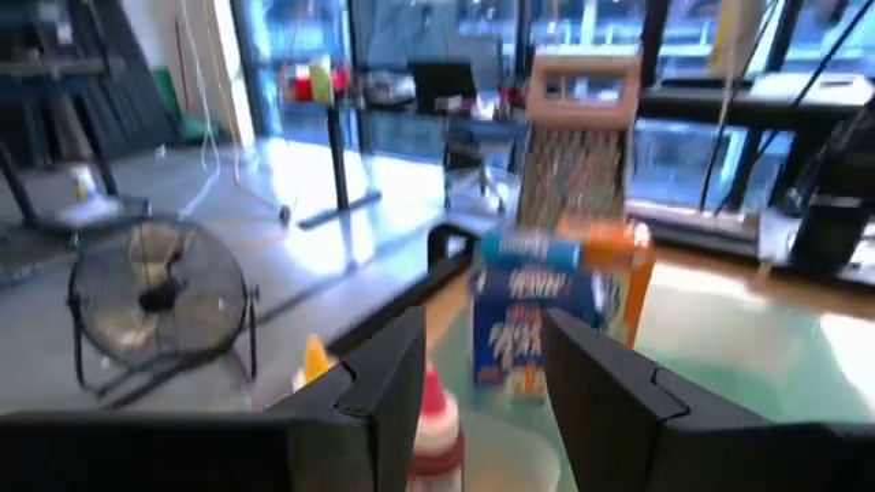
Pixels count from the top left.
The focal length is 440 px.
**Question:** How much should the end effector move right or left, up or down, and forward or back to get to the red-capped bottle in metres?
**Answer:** 0.011 to the left; 0.102 down; 0.069 forward

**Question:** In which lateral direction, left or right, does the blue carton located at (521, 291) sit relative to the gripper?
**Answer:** right

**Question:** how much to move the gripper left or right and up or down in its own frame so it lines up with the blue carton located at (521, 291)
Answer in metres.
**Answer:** 0.036 to the right; 0.055 down

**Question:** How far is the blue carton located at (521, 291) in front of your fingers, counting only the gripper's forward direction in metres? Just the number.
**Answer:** 0.138

